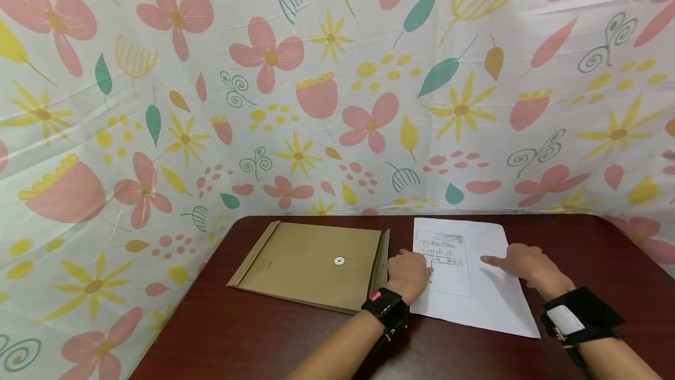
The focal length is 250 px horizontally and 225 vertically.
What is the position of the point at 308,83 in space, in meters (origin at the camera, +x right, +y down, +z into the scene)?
(-0.038, -0.230, 0.489)

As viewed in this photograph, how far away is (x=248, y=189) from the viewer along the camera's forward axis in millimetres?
749

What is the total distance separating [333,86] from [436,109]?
20.5 cm

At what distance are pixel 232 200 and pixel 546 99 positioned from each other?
30.94 inches

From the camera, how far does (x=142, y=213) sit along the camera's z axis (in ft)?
1.523

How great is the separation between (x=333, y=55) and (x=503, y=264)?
519 millimetres

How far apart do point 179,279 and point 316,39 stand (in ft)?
2.054

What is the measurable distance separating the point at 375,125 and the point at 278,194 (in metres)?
0.363

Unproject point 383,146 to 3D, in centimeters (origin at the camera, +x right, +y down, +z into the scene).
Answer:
(12.8, -11.2, 57.6)

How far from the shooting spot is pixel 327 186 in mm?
681

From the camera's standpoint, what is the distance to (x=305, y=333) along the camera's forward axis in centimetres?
48.9

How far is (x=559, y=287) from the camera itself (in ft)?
1.135

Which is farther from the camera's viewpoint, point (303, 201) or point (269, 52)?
point (303, 201)

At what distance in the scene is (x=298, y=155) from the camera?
2.037 feet

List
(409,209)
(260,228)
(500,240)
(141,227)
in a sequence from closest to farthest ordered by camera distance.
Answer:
1. (141,227)
2. (500,240)
3. (409,209)
4. (260,228)

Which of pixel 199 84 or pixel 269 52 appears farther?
pixel 199 84

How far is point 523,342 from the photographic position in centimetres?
42.7

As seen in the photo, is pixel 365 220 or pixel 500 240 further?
pixel 365 220

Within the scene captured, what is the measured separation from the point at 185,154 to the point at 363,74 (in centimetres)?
45.7

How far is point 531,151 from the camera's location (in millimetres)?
492

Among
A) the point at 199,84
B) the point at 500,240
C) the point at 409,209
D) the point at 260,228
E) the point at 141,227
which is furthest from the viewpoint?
the point at 260,228

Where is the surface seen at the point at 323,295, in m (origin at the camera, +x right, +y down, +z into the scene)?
(-0.011, 0.251, 0.537)

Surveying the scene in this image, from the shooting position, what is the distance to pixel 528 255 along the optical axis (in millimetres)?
414
